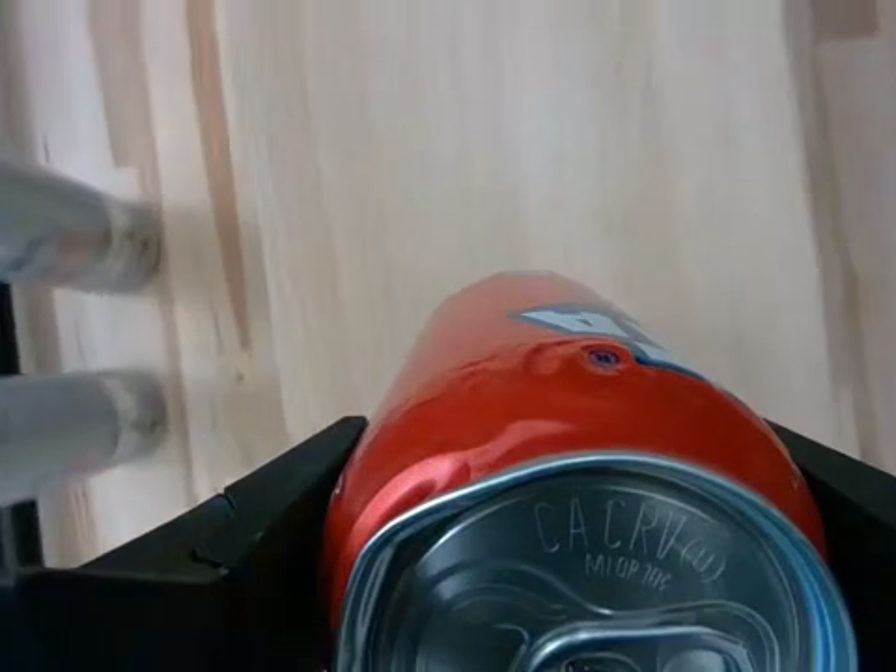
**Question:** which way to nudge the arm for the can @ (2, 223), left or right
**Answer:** Left, no doubt.

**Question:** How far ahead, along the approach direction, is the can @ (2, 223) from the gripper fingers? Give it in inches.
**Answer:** Roughly 5.8 inches.

